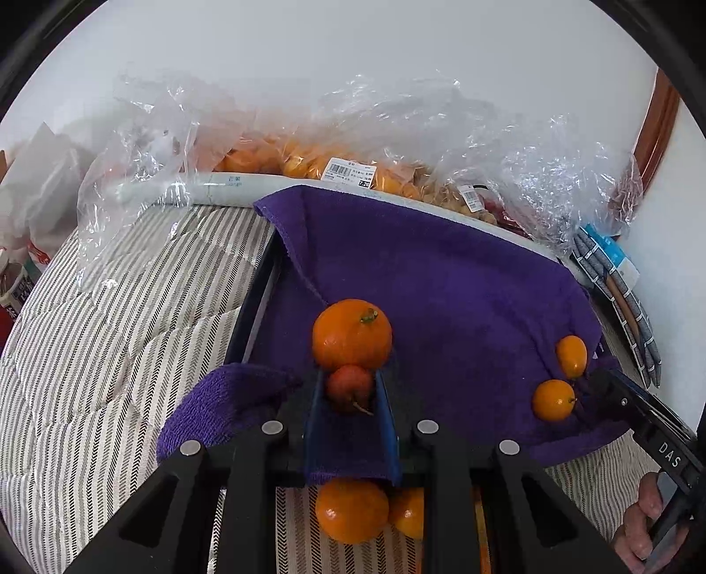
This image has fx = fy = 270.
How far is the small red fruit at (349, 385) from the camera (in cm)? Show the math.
True size: about 2.1 cm
Edge pixels: (345, 411), (353, 365)
Apparent size = sqrt((353 - 345)^2 + (411 - 365)^2) = 47 px
Depth = focal length * true size / apparent size = 270 * 2.1 / 47 = 12.1 cm
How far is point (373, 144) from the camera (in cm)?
29.8
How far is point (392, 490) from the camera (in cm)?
9.9
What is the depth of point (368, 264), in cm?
21.4
